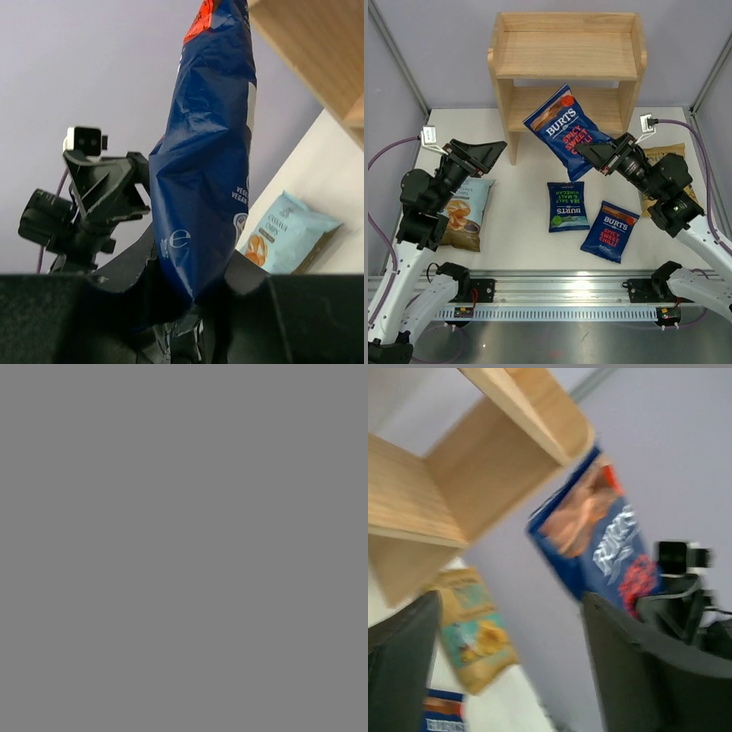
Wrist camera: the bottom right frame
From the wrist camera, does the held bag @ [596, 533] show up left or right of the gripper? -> Right, no doubt.
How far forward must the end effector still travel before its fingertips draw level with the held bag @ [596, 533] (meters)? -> 0.087 m.
